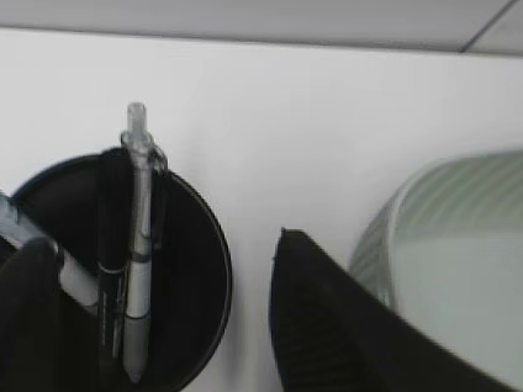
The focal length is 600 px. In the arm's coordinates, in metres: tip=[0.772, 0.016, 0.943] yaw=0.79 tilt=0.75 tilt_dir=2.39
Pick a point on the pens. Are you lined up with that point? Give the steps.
Pens: pixel (135, 240)
Going straight down, the gripper lands at: (170, 317)
Error right in the picture ≈ -0.012 m
Error up in the picture ≈ 0.023 m
Picture right, in the arm's axes = (cos(yaw), sin(yaw)) = (cos(0.79), sin(0.79)) = (0.704, 0.710)
Picture up, in the arm's axes = (-sin(yaw), cos(yaw)) = (-0.710, 0.704)
Move = error right × picture right + error up × picture up = -0.012 × (0.704, 0.710) + 0.023 × (-0.710, 0.704) = (-0.025, 0.008) m
New position = tip + move = (0.772, 0.016) + (-0.025, 0.008) = (0.747, 0.024) m
Length of the move = √((-0.025)² + 0.008²) = 0.026 m
Lined up (within 0.02 m)? 0.026 ≥ 0.02, so no
